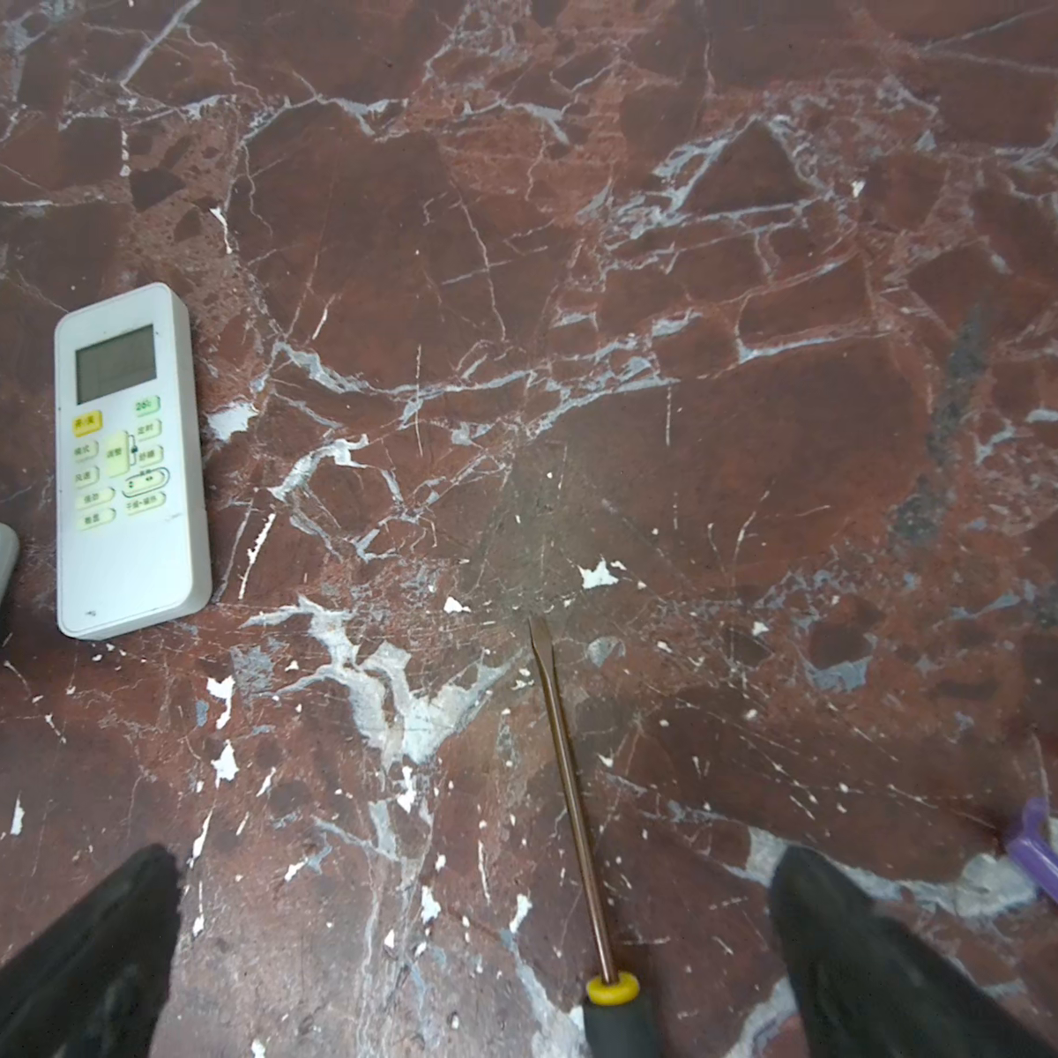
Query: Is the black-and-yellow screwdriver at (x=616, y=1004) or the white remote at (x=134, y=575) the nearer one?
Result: The black-and-yellow screwdriver
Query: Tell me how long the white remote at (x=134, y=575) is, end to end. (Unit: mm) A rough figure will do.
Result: Roughly 132 mm
